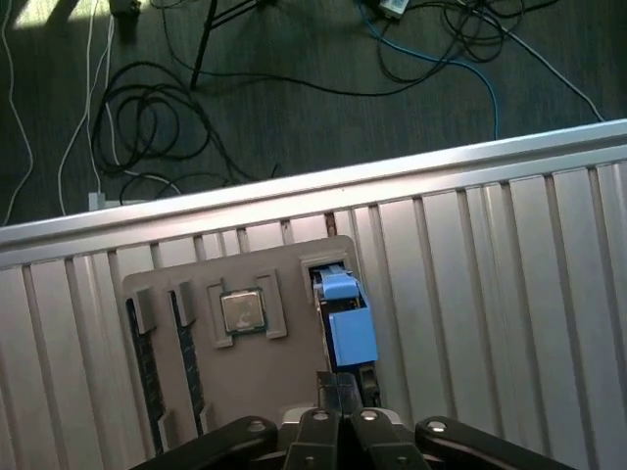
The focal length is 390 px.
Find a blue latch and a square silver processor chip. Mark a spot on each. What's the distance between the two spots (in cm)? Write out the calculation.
Blue latch: at (351, 325), depth ≈ 18.8 cm
Square silver processor chip: at (242, 307), depth ≈ 32.7 cm
Gap in the image plane ≈ 8.0 cm
Depth gap = 32.7 - 18.8 = 13.9 cm
Distance = sqrt(gap in the image plane^2 + depth gap^2) = sqrt(8.0^2 + 13.9^2) = 16.0 cm
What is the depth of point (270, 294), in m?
0.332
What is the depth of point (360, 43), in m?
1.149
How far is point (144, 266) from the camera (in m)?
0.347
